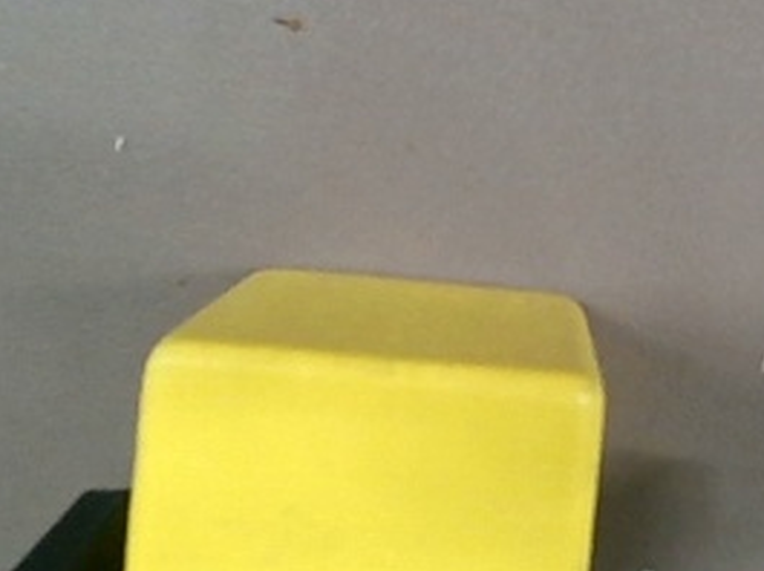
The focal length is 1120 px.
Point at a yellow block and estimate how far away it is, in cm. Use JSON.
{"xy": [364, 477], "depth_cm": 11.9}
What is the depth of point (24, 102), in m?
0.16
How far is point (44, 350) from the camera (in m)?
0.17
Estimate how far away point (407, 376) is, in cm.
12.0
